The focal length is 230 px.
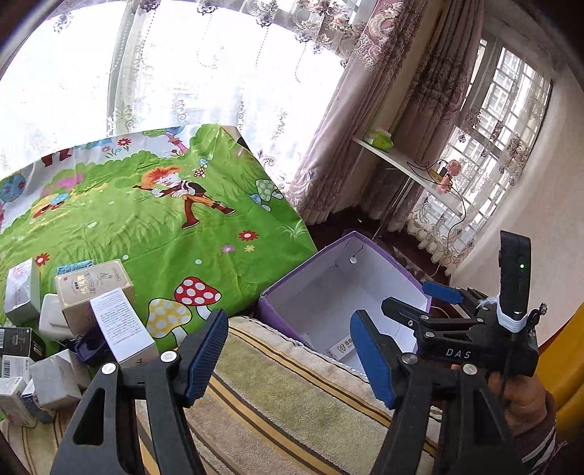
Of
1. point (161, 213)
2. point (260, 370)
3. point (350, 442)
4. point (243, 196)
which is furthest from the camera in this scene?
point (243, 196)

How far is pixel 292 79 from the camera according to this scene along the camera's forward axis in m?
0.738

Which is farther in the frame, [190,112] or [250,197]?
[190,112]

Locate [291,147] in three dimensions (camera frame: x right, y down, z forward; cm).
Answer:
(1.6, -52.5, 103.7)

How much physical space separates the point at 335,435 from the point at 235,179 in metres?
0.485

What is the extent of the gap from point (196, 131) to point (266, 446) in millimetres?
686

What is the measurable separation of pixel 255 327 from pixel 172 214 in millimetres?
268

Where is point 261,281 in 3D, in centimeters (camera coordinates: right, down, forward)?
(-3.9, 4.3, 32.9)

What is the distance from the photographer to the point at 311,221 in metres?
1.373

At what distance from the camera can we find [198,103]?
59.7 cm

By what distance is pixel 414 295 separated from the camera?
0.447 metres

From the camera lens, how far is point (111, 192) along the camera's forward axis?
0.367 m

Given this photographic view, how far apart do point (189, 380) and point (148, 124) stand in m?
0.765

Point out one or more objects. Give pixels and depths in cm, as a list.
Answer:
- striped cushion (292, 395): 15.3 cm
- dental box (341, 346): 39.1 cm
- green cartoon sheet (153, 227): 33.9 cm

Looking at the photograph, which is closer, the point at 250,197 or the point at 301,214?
the point at 250,197

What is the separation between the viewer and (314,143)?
103.7cm

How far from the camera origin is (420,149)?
1.270 m

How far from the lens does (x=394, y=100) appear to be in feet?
3.498
